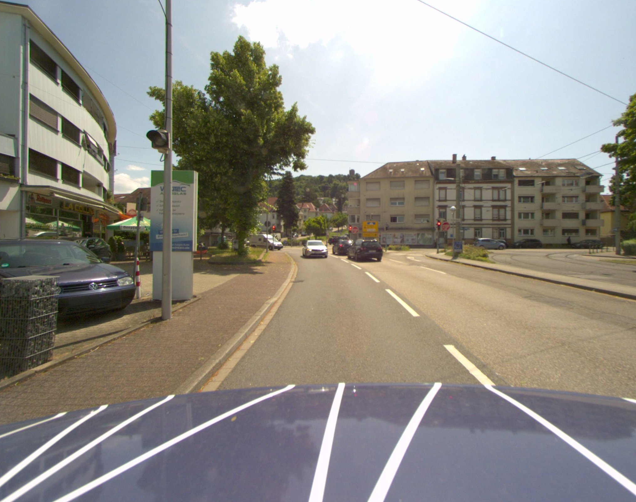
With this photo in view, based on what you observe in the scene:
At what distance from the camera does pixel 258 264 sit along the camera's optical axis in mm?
16783

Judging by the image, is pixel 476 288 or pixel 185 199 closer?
pixel 185 199

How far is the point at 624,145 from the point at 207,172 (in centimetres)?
2325

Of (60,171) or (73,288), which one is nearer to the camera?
(73,288)

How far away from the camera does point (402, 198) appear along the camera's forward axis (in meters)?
48.4

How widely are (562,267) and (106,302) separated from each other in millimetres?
20353

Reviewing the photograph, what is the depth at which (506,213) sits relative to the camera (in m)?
45.0

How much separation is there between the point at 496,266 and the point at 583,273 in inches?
151

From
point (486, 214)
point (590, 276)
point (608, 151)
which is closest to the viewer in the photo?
point (590, 276)

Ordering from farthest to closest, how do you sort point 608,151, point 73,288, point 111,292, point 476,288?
1. point 608,151
2. point 476,288
3. point 111,292
4. point 73,288

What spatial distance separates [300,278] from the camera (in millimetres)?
12217

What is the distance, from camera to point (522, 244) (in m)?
41.7

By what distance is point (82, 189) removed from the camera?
19626 millimetres

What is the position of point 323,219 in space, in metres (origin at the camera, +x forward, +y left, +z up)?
(76.16, -2.04, 8.44)

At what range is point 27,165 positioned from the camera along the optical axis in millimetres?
14490

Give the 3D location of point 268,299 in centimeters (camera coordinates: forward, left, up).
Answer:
(816, 131, -135)

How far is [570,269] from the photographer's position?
14088 mm

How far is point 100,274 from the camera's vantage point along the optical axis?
5871mm

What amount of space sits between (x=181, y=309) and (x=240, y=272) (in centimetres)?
717

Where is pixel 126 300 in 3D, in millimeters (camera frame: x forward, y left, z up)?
(5528, 3425, -887)

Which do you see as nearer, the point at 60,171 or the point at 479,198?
the point at 60,171

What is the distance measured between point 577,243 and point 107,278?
185ft

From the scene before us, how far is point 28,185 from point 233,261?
9.89 m
